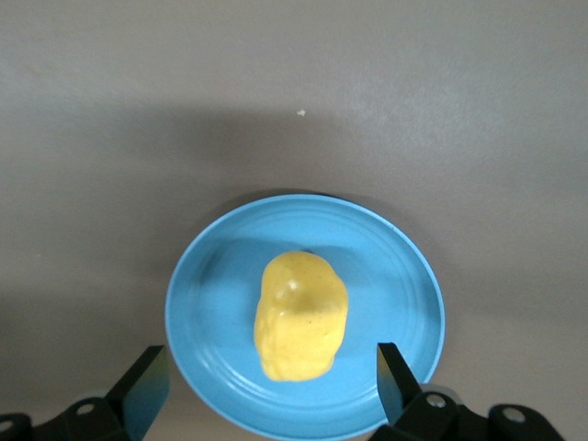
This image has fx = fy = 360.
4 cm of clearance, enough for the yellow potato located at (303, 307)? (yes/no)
no
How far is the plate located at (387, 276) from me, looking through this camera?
I'd say 24.3 cm.
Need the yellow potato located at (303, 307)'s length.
About 8.1 cm.
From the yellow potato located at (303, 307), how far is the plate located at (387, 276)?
My estimate is 7.0 cm.
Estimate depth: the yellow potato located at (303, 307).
Around 20.5 cm.
